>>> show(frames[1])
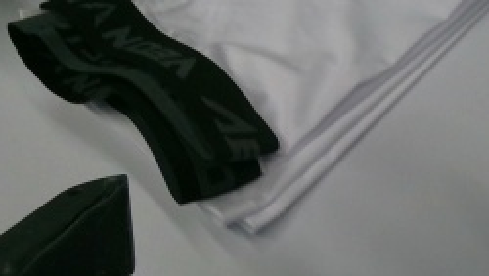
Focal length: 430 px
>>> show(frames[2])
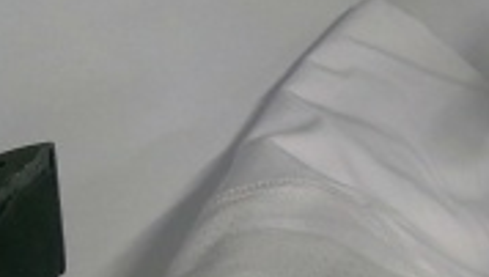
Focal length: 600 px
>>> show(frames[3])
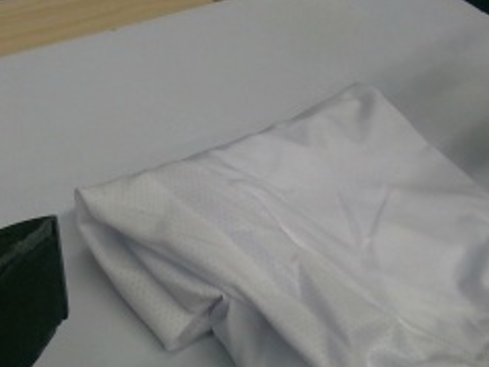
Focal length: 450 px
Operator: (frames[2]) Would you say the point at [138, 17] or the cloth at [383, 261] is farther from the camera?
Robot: the point at [138, 17]
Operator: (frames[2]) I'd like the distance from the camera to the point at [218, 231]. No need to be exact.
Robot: ~5 inches
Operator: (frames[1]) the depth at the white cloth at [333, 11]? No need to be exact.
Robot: ~9 inches
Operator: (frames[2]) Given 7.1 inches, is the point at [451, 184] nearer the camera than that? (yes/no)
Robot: no
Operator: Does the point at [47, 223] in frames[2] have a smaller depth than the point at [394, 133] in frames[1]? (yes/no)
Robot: yes
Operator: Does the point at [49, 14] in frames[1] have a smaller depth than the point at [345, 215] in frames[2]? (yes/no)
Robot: no
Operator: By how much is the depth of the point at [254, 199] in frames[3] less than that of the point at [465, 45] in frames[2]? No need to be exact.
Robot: 4 inches
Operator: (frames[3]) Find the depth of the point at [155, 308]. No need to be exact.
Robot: ~7 inches
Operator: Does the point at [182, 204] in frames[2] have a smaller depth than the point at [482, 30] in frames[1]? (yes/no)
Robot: yes
